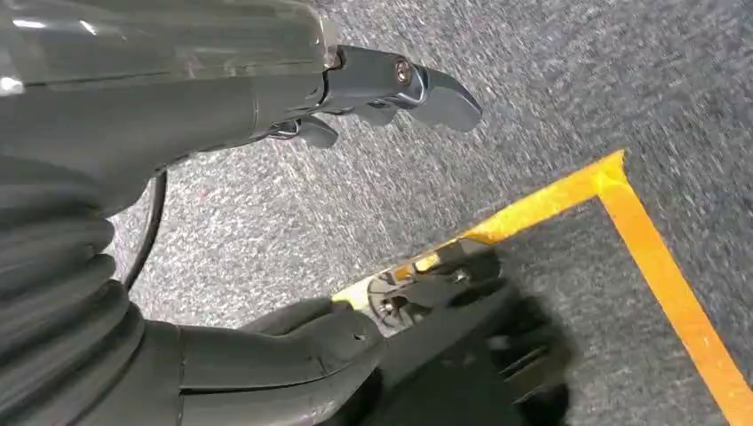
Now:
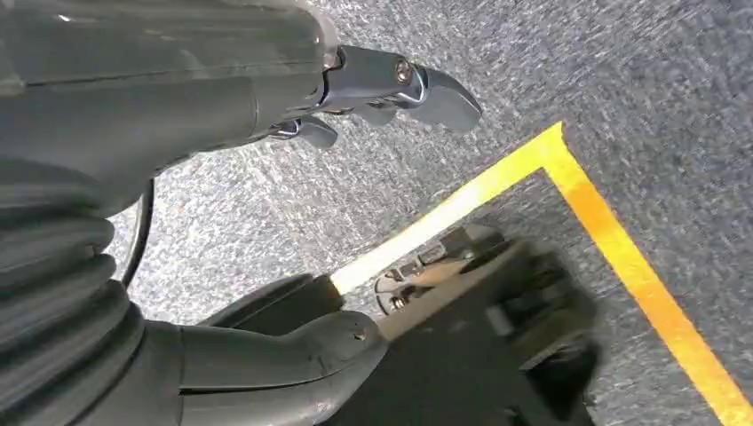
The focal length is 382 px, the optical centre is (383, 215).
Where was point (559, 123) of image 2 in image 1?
[621, 151]
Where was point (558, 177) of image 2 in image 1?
[613, 208]
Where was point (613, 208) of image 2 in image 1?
[669, 246]
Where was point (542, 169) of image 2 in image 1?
[596, 197]
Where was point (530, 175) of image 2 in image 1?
[583, 202]
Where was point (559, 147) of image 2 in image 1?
[618, 176]
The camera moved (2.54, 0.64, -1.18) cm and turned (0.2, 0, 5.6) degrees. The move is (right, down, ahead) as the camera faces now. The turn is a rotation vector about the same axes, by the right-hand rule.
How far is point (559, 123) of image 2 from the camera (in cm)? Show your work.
In image 1: (621, 151)
Lens distortion: small
Without the rotation = (621, 151) rotated by (-0.2, 0, -5.6) degrees = (614, 129)
Parallax in x = 614 - 559 = 55 px
Pixels from centre = 614 - 383 = 231 px
Depth = (focal length · move right - pixels from centre · move ahead) / parallax = (382 · 2.54 - 231 · (-1.18)) / 55 = (970.28 - (-272.58)) / 55 = 1242.86 / 55 = 22.6 cm
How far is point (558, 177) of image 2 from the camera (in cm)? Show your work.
In image 1: (613, 208)
Lens distortion: small
Without the rotation = (613, 208) rotated by (-0.2, 0, -5.6) degrees = (611, 187)
Parallax in x = 611 - 558 = 53 px
Pixels from centre = 611 - 383 = 228 px
Depth = (focal length · move right - pixels from centre · move ahead) / parallax = (382 · 2.54 - 228 · (-1.18)) / 53 = (970.28 - (-269.04)) / 53 = 1239.32 / 53 = 23.4 cm
